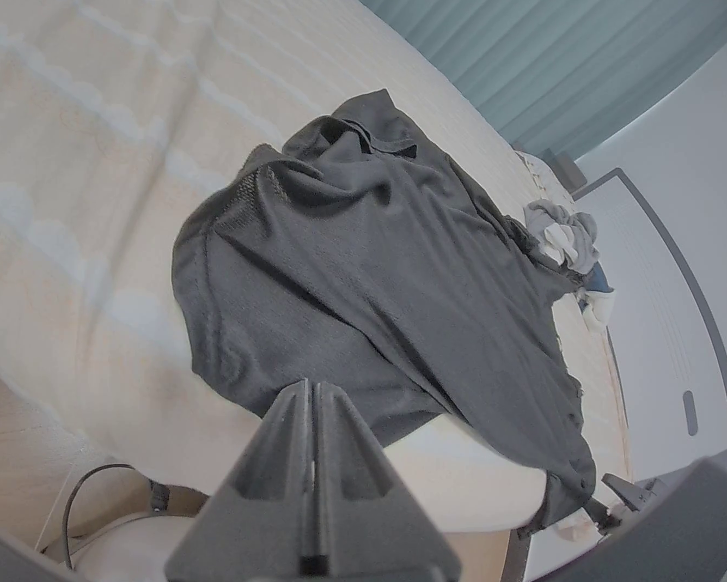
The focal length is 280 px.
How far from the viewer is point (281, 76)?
20.7cm

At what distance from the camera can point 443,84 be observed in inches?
33.30

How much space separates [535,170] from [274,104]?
1426mm

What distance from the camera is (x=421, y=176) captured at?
0.912ft

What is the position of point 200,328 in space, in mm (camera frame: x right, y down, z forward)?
(-63, 17, 100)

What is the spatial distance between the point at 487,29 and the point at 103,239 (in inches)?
70.37

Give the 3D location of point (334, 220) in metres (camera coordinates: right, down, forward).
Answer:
(-0.016, -0.039, 0.154)

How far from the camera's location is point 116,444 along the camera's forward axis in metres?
0.080

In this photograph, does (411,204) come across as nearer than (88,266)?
No

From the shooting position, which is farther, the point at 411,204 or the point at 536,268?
the point at 536,268

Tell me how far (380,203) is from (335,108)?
0.126 meters

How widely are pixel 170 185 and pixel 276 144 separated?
8.6 cm

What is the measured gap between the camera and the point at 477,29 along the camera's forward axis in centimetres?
105.0

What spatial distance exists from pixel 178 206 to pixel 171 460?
0.374 feet

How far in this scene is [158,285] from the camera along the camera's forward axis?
0.098 m

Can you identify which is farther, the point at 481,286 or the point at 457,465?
the point at 481,286

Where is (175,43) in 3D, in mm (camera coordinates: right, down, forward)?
(-138, -186, 132)

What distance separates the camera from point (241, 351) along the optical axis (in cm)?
10.4

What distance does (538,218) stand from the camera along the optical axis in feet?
2.038

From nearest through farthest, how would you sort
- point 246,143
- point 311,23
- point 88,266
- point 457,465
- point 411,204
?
point 88,266, point 246,143, point 457,465, point 411,204, point 311,23

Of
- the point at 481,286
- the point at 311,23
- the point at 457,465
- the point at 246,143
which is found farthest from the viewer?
the point at 311,23

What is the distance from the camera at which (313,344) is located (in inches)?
4.85

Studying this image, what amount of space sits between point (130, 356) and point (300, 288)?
0.077 m
